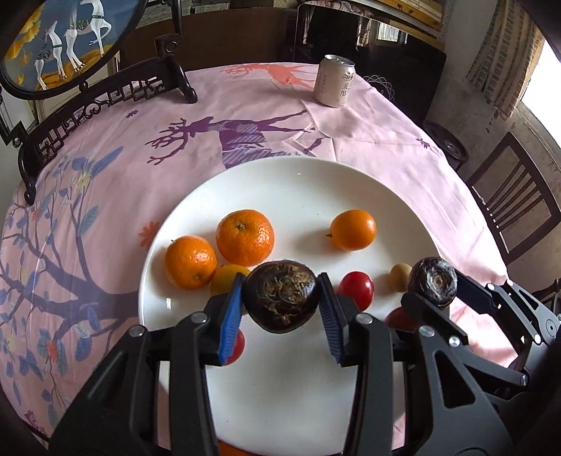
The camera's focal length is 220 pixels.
Q1. To reach the mandarin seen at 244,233, does the red tomato seen at 355,285 need to go left or right, judging by the image?
A1. left

Q2. Picture-wise, does getting the mandarin to the plate seen at 283,399 require moving it down or up?
A2. down

Q3. To get to the plate seen at 283,399, does the red tomato seen at 355,285 need to travel up or down in the frame?
A3. down

